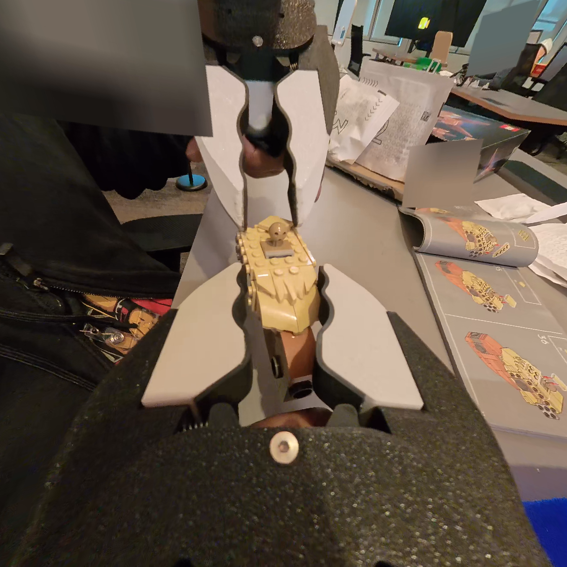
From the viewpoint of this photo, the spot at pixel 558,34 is 4.82 meters away.
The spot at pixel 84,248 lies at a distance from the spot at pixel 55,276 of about 0.04 meters.
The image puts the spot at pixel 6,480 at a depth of 0.13 meters.
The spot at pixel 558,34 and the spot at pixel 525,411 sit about 8.78 meters from each other.
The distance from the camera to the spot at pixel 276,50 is 0.14 meters.
